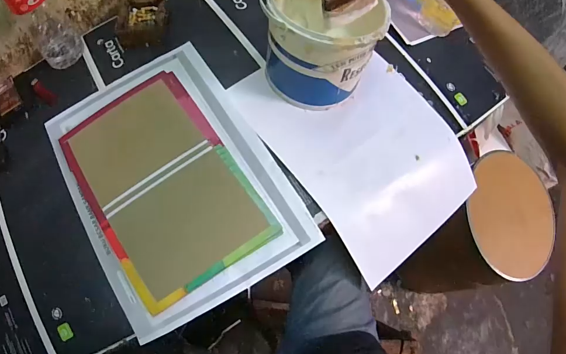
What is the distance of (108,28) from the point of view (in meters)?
0.673

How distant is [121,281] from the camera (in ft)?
1.619

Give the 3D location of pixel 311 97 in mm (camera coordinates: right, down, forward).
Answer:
(51, -134, 600)

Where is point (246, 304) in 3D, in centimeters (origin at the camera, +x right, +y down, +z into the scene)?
(-13.1, 47.8, 128.4)

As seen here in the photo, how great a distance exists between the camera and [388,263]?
0.599m

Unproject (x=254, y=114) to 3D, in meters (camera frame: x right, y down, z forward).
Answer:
(-0.047, -0.108, 0.612)

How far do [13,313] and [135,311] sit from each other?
24.7 centimetres

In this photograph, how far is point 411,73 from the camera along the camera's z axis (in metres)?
0.688

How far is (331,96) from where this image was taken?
590 millimetres

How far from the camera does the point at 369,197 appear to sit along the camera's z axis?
595 mm

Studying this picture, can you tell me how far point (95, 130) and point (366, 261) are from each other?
0.532 metres

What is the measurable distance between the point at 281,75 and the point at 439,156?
1.070ft

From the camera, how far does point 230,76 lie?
63.5 centimetres

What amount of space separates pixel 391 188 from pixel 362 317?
226 mm

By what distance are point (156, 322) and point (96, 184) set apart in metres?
0.268

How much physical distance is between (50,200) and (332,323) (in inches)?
21.13

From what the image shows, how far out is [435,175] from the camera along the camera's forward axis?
0.626 m

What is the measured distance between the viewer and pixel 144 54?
2.111 ft
